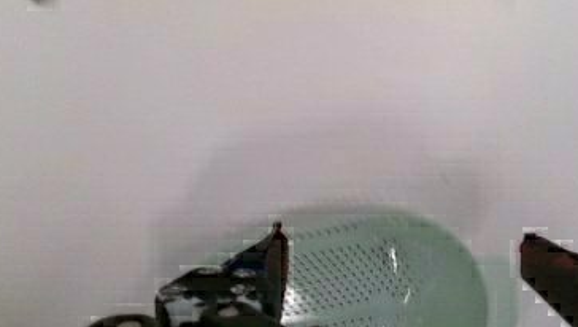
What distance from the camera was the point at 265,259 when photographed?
5.22 inches

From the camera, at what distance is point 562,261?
5.65 inches

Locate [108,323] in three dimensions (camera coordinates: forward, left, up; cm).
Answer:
(10.0, 3.6, -3.2)

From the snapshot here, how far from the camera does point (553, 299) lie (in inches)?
5.89

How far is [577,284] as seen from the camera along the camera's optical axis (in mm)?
136

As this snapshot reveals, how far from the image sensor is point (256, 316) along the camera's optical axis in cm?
10.2

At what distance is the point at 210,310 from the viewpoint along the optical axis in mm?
106

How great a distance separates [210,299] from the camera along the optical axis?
0.369 ft

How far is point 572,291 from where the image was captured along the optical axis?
0.14 m

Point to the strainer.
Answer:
(385, 283)
